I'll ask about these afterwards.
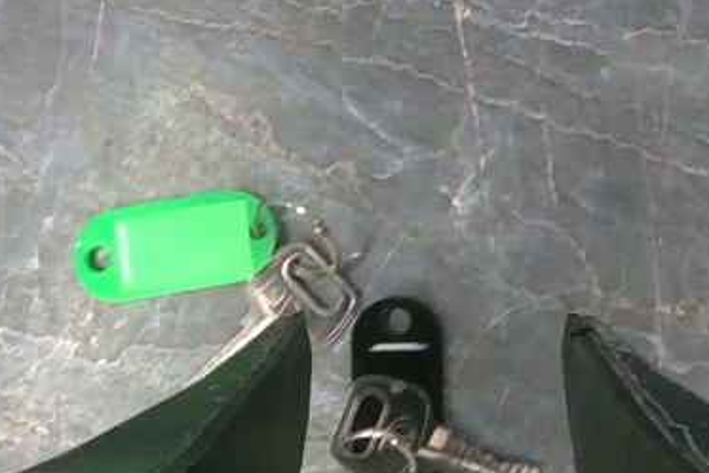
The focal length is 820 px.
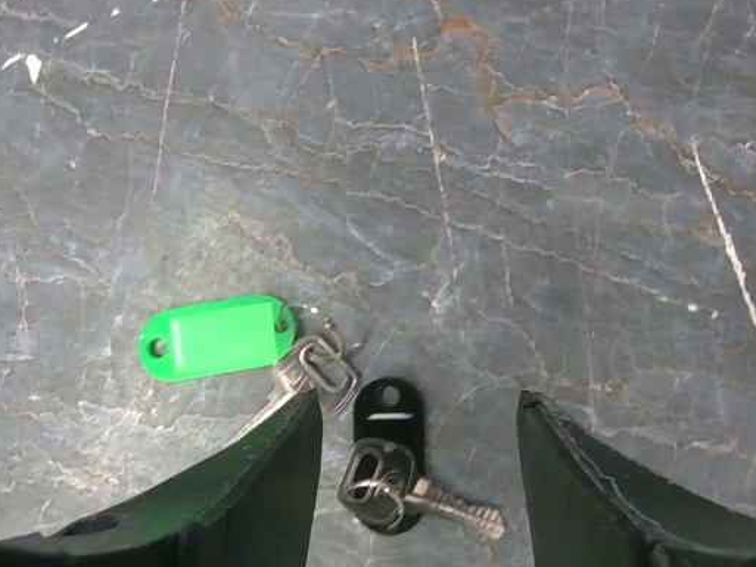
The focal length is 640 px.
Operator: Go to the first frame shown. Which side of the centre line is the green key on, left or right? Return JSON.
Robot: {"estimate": "left"}
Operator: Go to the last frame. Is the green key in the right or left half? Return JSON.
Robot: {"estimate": "left"}
